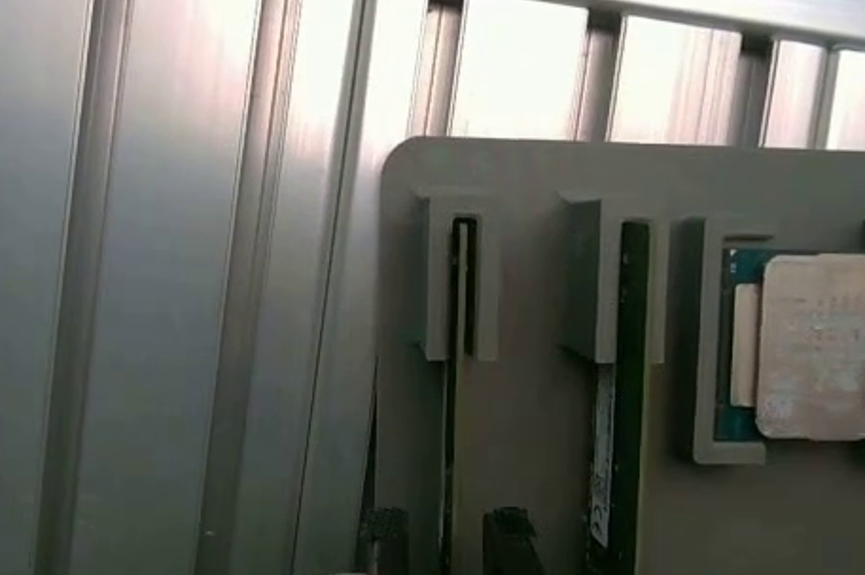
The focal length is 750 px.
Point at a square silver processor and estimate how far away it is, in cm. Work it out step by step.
Location: (841, 369)
Opposite edges: (834, 254), (834, 439)
Size in the image = 439 − 254 = 185 px
Physical size ≈ 4.3 cm
Depth = focal length × physical size ÷ size in the image = 750 × 4.3 ÷ 185 = 17.4 cm
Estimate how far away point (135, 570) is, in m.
0.185
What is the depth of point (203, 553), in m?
0.186
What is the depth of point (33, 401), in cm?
18.2
